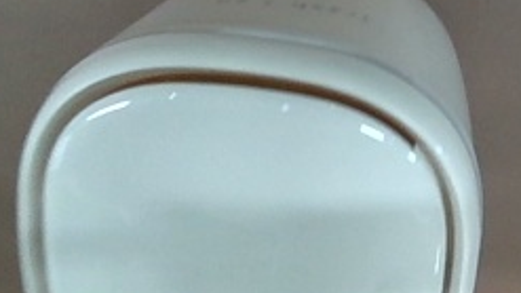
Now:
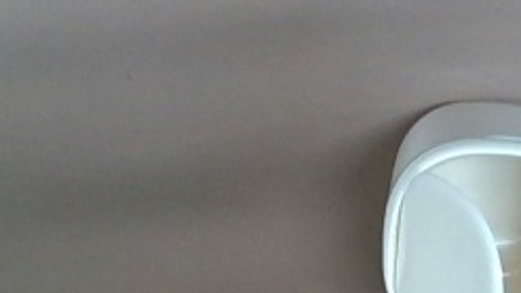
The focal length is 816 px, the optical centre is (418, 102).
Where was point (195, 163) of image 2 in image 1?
out of view
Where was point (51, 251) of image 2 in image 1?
out of view
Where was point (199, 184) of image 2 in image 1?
out of view
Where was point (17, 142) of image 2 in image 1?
out of view
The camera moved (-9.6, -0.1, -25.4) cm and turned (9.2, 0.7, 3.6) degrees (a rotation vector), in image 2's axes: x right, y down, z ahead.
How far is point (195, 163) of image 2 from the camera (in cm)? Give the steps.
Same point in image 1: out of view, so can't triangulate
Depth by eye ≈ 60.8 cm
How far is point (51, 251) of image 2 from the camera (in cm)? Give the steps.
Same point in image 1: out of view, so can't triangulate
Depth by eye ≈ 62.5 cm
